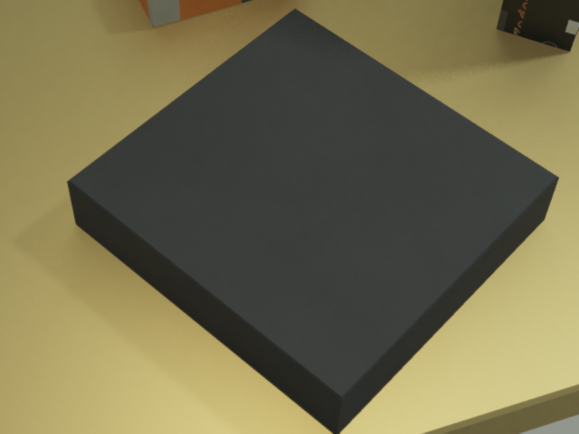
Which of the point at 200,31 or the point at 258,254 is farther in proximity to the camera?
the point at 200,31

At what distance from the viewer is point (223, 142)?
51.0 cm

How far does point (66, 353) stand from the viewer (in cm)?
48.1

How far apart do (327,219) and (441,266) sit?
0.052 metres

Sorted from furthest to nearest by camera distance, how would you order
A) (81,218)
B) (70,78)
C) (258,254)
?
(70,78) > (81,218) > (258,254)

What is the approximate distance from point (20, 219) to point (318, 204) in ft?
0.454

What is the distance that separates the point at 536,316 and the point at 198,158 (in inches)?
6.37

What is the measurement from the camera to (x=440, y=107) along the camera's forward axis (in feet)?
1.725

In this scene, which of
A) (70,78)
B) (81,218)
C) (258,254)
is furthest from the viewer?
(70,78)

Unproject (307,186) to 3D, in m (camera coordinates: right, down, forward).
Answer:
(0.008, -0.013, 0.496)

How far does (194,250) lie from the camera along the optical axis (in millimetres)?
474

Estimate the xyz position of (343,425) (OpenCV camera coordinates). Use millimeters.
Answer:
(21, 83, 459)

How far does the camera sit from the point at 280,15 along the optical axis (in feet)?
1.986

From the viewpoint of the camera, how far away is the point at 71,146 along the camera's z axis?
54.8cm

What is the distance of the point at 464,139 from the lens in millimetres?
515

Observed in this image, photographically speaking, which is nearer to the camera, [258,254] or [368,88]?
[258,254]

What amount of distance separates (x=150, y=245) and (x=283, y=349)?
0.073 metres

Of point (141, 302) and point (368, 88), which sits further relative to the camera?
point (368, 88)

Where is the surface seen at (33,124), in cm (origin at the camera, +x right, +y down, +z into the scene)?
(-12.3, -4.5, 55.6)

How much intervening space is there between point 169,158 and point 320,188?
0.068m

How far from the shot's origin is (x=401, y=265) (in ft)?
1.552

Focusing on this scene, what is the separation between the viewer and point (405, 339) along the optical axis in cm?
45.8
